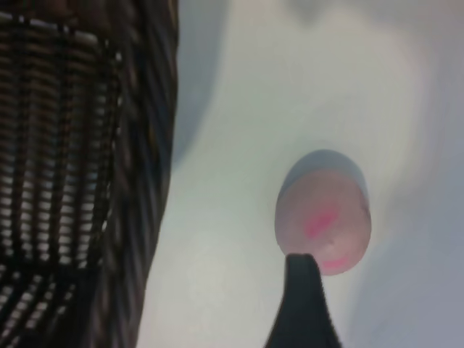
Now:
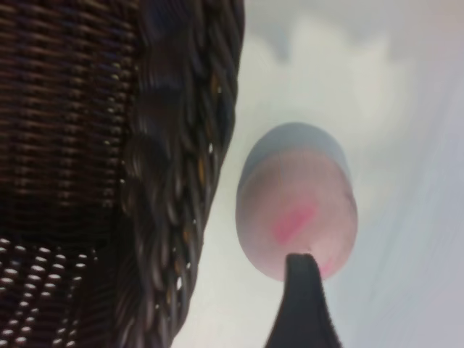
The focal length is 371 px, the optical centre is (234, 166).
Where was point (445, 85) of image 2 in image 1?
[446, 132]
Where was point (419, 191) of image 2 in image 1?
[422, 216]
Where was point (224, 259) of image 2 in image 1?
[258, 258]
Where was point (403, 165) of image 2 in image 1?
[409, 194]
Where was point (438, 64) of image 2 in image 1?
[441, 116]
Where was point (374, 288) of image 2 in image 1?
[381, 296]
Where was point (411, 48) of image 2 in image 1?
[418, 102]
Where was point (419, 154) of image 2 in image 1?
[423, 185]
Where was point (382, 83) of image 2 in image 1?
[394, 127]
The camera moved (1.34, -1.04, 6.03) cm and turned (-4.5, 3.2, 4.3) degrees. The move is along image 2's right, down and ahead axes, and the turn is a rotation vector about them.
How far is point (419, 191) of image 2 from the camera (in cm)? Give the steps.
Match in image 1: (422, 216)
Lens distortion: small
With the camera's turn undone = (422, 216) rotated by (4.5, -3.2, -4.3) degrees = (398, 173)
Parallax in x = 398 - 419 = -21 px
Pixels from centre = 398 - 234 = 164 px
Depth = (focal length * move right - pixels from centre * move ahead) / parallax = (371 * 1.34 - 164 * 6.03) / (-21) = (497.14 - 988.92) / (-21) = -491.78 / (-21) = 23.4 cm
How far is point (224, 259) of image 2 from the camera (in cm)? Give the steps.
Match in image 1: (258, 258)
Lens distortion: small
With the camera's turn undone = (258, 258) rotated by (4.5, -3.2, -4.3) degrees = (243, 226)
Parallax in y = 226 - 259 = -33 px
Pixels from centre = 226 - 166 = 60 px
Depth = (focal length * move down - pixels from centre * move ahead) / parallax = (371 * (-1.04) - 60 * 6.03) / (-33) = (-385.84 - 361.8) / (-33) = -747.64 / (-33) = 22.7 cm
